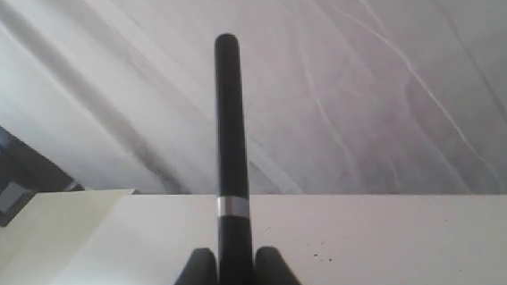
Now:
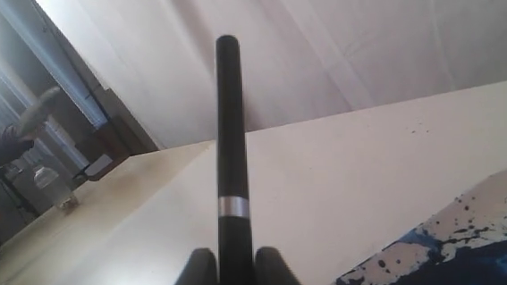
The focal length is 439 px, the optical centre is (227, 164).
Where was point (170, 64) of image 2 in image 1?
[56, 108]
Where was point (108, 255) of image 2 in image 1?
out of view
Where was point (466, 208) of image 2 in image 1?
out of view
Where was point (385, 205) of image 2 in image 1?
out of view
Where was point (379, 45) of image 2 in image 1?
[267, 113]
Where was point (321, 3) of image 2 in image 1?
[199, 71]
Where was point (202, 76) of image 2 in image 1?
[93, 121]
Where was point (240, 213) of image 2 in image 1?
moved
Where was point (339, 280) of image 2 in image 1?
out of view
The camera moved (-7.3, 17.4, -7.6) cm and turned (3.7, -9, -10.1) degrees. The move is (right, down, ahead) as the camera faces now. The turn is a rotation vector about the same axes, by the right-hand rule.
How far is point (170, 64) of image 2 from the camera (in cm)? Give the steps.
Same point in image 1: (56, 108)
Lens distortion: small
Without the rotation = (56, 108) rotated by (-3.7, 9, 10.1) degrees = (141, 117)
Disparity in y = 117 - 64 = 53 px
Pixels from centre = 117 - 164 = -47 px
Depth = (focal length * move down - pixels from centre * move ahead) / disparity = (439 * 17.4 - (-47) * (-7.6)) / 53 = (7638.6 - 357.2) / 53 = 7281.4 / 53 = 137.4 cm
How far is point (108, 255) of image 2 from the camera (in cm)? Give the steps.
Same point in image 1: out of view, so can't triangulate
Depth: about 86.8 cm
